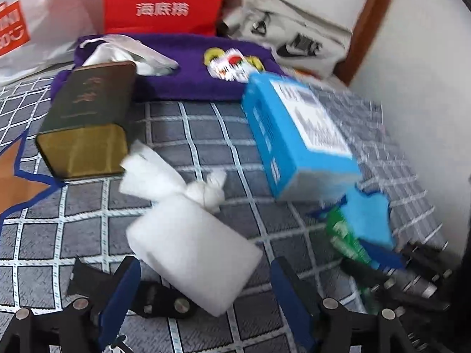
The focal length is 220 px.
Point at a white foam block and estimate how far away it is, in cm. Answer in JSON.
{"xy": [195, 251], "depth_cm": 13.2}
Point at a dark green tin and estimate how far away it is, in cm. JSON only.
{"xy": [88, 119], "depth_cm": 13.6}
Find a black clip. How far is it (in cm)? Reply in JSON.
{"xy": [152, 301], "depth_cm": 13.7}
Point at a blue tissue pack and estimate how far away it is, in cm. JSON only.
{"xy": [298, 137], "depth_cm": 17.3}
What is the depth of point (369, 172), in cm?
24.6
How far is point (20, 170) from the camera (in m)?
0.170
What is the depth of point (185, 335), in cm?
13.2
